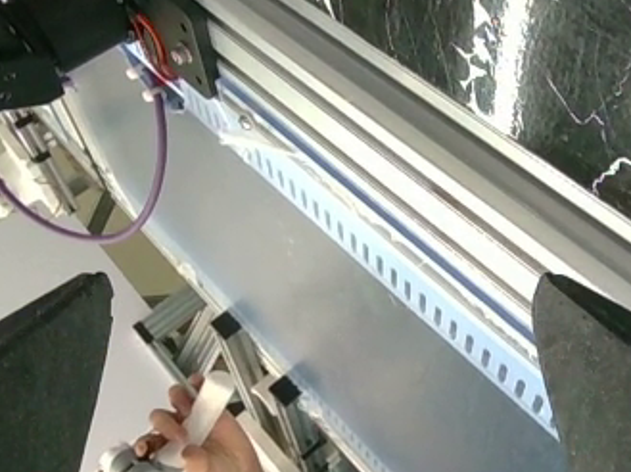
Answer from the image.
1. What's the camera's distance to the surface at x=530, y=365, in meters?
0.348 meters
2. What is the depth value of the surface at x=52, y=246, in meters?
2.699 meters
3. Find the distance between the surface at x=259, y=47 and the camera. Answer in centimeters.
37.7 centimeters
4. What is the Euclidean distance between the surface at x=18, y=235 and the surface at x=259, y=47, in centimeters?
254.4 centimeters
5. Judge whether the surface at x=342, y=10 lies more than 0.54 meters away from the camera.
no
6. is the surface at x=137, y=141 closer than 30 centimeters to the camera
no
